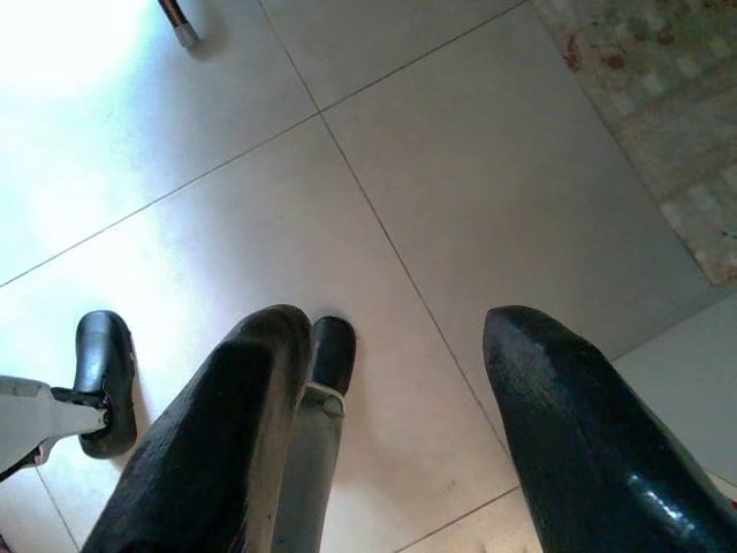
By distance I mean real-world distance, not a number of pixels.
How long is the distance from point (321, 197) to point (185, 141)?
0.684ft

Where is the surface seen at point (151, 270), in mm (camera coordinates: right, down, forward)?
(-302, -3, 649)

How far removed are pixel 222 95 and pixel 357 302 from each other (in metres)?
0.349

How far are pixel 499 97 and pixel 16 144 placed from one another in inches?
27.20

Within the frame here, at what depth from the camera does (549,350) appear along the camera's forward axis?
0.072 m

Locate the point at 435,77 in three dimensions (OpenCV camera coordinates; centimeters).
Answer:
(9.6, -27.4, 65.3)

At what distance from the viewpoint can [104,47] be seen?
664mm

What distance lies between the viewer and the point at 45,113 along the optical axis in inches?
26.19

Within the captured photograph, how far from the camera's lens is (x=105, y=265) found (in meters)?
0.652

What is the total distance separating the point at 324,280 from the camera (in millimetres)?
646

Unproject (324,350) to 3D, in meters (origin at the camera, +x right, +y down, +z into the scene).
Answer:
(-0.056, 0.101, 0.600)

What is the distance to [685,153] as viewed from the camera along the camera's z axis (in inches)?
25.80

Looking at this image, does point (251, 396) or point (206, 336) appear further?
point (206, 336)

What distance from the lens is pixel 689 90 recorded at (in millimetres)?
657

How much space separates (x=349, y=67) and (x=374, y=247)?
0.841ft

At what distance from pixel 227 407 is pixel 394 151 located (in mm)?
619

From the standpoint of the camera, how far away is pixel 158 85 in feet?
2.162

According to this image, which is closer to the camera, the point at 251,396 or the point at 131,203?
the point at 251,396

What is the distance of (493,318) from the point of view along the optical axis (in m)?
0.097

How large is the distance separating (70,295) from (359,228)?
41.5 centimetres
